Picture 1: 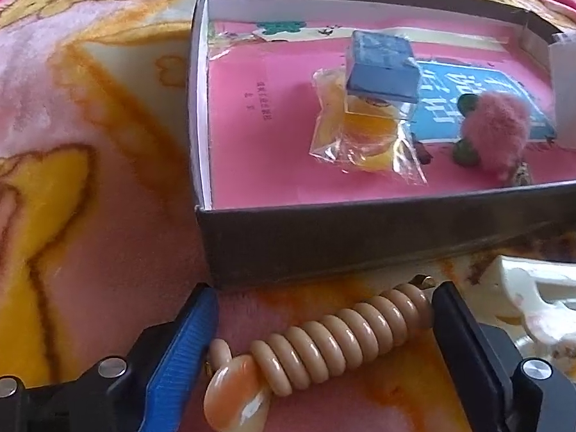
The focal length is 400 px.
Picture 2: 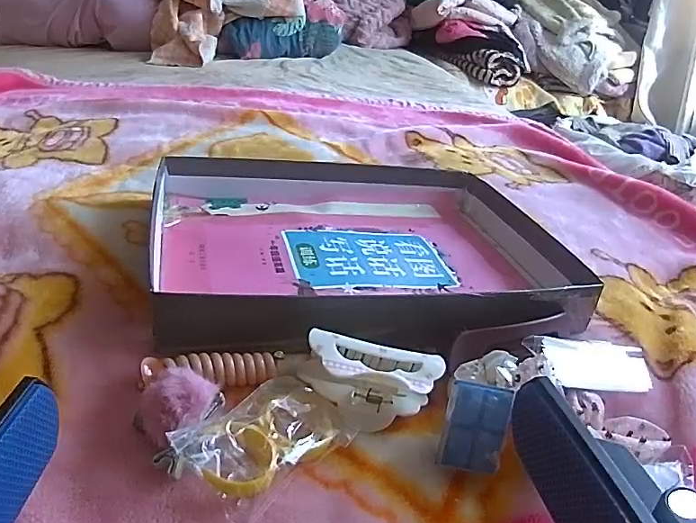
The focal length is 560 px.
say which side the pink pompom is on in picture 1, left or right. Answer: Right
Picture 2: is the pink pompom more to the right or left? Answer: Left
